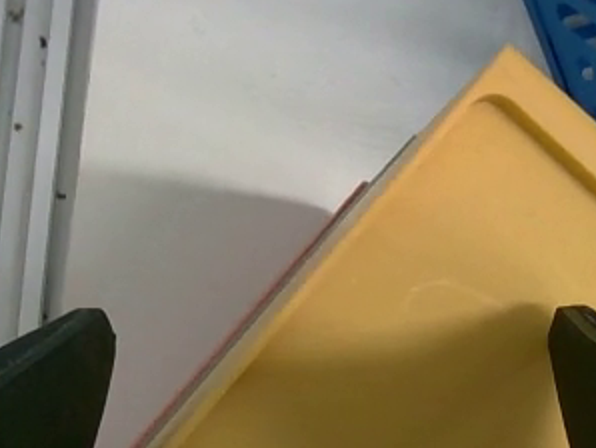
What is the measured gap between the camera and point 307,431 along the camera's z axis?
0.14 metres

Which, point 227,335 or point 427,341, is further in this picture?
point 227,335

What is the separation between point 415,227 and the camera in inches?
5.89

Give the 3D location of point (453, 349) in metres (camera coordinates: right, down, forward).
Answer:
(0.030, 0.024, 0.148)

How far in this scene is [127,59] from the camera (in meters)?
0.37

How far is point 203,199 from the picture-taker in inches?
14.31

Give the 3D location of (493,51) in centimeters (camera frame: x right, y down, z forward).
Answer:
(9.7, -8.6, 38.5)

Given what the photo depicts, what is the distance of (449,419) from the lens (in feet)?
0.48

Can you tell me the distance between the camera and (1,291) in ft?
1.25

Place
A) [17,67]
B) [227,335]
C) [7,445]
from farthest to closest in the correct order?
1. [17,67]
2. [227,335]
3. [7,445]

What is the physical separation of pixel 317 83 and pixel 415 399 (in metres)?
0.25

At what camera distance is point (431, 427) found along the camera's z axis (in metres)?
0.15

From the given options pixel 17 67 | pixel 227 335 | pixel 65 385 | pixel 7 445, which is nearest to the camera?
pixel 7 445

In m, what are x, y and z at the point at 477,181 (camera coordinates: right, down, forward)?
(0.035, -0.008, 0.152)

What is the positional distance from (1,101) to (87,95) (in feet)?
0.21

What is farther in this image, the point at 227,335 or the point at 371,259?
the point at 227,335

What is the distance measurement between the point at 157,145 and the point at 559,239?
0.25 m

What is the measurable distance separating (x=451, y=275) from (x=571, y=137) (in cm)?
3.6

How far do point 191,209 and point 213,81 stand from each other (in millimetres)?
61

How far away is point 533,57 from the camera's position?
0.39 metres

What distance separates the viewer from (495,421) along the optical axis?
5.79 inches

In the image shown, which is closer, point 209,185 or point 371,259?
point 371,259

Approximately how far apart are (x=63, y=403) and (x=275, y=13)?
11.08 inches
